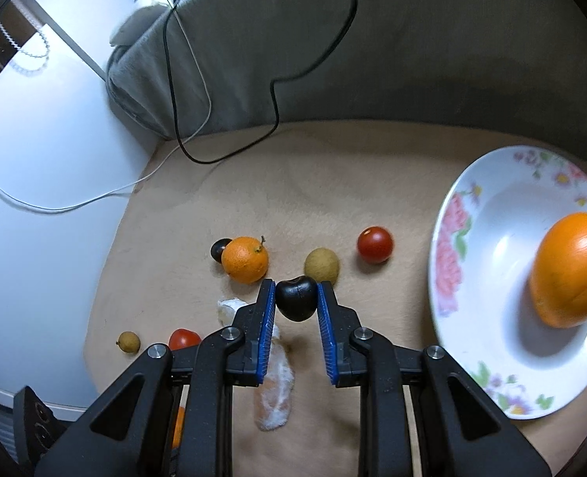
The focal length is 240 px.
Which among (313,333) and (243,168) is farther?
(243,168)

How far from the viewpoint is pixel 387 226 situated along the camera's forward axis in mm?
164

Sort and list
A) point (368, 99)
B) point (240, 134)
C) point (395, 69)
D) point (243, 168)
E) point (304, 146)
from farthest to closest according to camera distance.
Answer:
point (240, 134), point (243, 168), point (304, 146), point (368, 99), point (395, 69)

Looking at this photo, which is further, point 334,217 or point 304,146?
point 304,146

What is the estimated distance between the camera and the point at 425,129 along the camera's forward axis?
0.180m

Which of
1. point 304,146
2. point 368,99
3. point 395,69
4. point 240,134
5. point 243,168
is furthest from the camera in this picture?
point 240,134

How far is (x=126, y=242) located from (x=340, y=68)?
0.370 metres

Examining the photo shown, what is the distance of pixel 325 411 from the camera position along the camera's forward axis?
0.129 metres

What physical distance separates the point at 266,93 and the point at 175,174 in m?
0.187

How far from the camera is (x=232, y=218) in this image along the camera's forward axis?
0.762ft

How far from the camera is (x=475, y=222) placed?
12.2 cm

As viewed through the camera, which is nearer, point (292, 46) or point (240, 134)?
point (292, 46)

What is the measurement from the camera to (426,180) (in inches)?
6.43

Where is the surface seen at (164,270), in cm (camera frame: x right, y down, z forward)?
(-14.8, 3.9, 24.8)

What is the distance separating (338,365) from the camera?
0.068 metres

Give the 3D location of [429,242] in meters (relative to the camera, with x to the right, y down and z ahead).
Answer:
(0.094, 0.003, 0.148)

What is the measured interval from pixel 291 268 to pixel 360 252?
5.7 cm

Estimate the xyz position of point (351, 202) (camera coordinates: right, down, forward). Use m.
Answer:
(0.045, -0.028, 0.185)

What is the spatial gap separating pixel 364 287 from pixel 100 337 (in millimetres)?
386

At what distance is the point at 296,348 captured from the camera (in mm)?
158

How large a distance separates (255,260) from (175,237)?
0.144 meters

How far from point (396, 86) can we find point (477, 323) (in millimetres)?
188

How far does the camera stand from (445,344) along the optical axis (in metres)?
0.096
